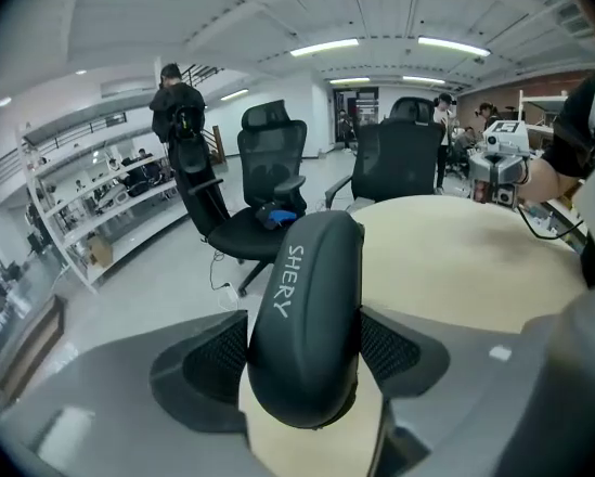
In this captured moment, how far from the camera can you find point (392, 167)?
2.708 feet

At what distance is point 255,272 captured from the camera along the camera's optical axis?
112.0 centimetres

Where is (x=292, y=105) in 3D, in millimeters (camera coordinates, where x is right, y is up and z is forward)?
(-196, 4004, 4066)

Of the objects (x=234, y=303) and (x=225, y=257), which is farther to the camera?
(x=225, y=257)

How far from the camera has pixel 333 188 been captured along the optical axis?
33.68 inches

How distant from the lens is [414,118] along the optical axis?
741mm

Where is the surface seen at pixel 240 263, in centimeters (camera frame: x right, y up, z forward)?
(-50.0, -22.4, 138.3)

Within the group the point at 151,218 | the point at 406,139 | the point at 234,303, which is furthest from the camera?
the point at 151,218

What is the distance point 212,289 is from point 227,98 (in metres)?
6.437

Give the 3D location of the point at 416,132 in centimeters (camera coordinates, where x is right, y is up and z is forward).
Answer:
(68.1, 60.1, 69.5)

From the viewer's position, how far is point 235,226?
99.8 centimetres

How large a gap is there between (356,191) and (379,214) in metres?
0.665

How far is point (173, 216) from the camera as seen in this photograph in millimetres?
2043

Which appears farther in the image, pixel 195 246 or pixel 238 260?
pixel 195 246

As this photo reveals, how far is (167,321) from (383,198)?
5.693ft

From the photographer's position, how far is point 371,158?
88.8 cm

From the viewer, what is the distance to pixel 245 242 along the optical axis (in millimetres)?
862

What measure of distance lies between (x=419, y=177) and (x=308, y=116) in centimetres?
474.4

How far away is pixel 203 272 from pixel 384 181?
1.584 m

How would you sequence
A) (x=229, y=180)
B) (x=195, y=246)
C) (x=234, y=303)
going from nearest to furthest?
(x=234, y=303), (x=195, y=246), (x=229, y=180)

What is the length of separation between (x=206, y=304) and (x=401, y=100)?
6.348ft

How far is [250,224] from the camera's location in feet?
3.256

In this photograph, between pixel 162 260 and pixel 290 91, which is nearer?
pixel 162 260
